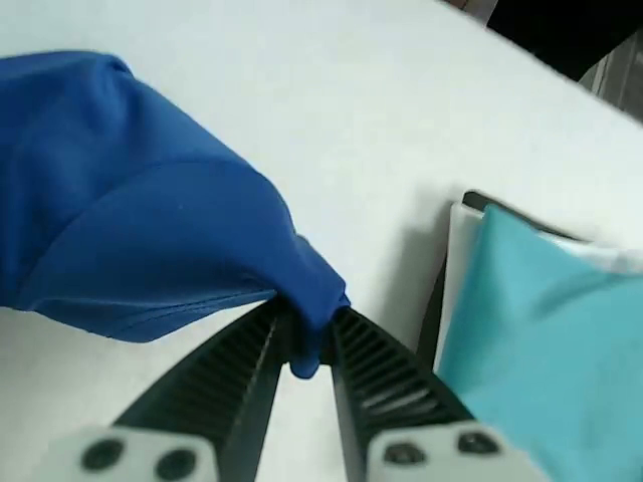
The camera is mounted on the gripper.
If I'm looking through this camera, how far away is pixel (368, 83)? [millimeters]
Pixel (368, 83) sits about 340 millimeters away.
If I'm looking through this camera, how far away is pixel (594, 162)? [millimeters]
Pixel (594, 162) sits about 372 millimeters away.
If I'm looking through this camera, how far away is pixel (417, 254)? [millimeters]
Pixel (417, 254) sits about 317 millimeters away.
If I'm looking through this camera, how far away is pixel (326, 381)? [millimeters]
Pixel (326, 381) sits about 282 millimeters away.
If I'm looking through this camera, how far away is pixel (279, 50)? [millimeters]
Pixel (279, 50) sits about 329 millimeters away.
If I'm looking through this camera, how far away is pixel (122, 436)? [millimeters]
Pixel (122, 436) sits about 74 millimeters away.
